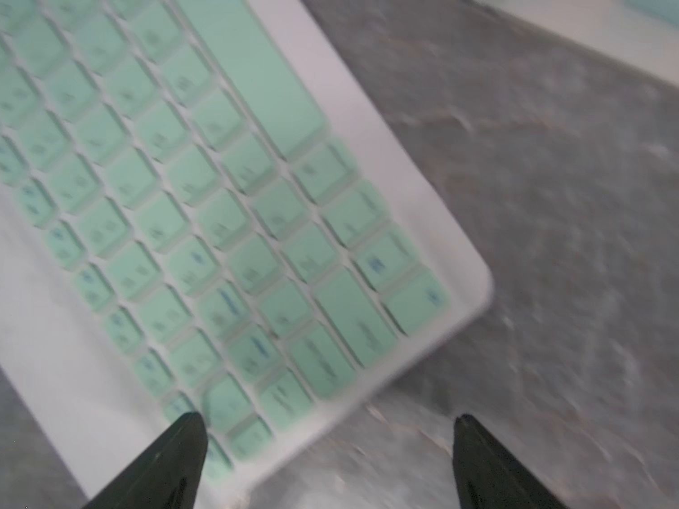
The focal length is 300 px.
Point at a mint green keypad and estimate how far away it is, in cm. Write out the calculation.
Position in the image: (283, 399)
Endpoints: (272, 383), (298, 420)
Span in pixels = √((298 − 272)² + (420 − 383)²) = 45 px
Actual span ≈ 1.5 cm
Depth = focal length × actual span / span in pixels = 300 × 1.5 / 45 = 10.0 cm
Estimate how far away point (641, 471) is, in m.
0.10
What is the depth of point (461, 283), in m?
0.10
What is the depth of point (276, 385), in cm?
10.3
